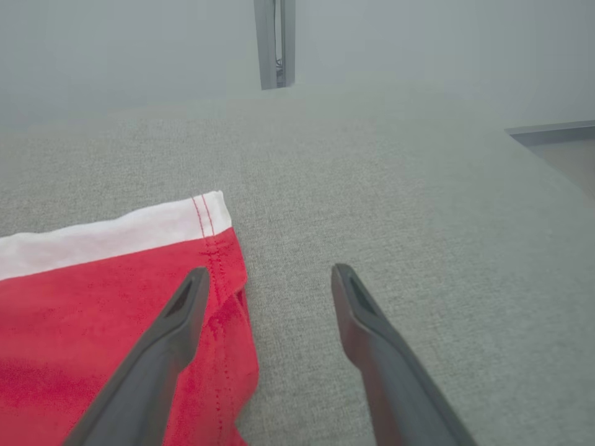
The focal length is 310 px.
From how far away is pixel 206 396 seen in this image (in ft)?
0.35

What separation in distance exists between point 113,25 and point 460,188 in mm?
543

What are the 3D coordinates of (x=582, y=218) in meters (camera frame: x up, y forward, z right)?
(0.002, 0.188, 0.163)

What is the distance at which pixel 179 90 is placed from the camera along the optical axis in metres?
0.56

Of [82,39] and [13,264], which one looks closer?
[13,264]

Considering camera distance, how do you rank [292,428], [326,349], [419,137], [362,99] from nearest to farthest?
1. [292,428]
2. [326,349]
3. [419,137]
4. [362,99]

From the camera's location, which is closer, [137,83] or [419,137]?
[419,137]

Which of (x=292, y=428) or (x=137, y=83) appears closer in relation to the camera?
(x=292, y=428)

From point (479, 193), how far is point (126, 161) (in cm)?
24.3

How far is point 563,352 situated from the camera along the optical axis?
0.13 meters

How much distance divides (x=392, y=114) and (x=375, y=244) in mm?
158

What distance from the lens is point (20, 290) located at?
0.13 metres

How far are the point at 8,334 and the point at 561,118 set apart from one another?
3.538 ft

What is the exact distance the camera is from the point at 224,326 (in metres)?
0.13

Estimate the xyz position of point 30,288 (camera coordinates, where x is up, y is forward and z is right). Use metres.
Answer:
(-0.030, 0.128, -0.125)

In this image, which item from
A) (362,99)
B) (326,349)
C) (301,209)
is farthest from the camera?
(362,99)

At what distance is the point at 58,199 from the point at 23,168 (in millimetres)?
66

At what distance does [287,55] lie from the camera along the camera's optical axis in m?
0.57

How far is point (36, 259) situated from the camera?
0.14 metres

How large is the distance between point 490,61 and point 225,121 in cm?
63.2

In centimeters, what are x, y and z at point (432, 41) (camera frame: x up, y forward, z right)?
(33.4, 61.4, 24.8)

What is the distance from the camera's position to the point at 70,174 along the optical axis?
0.688ft

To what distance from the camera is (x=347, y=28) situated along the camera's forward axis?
56.3 cm
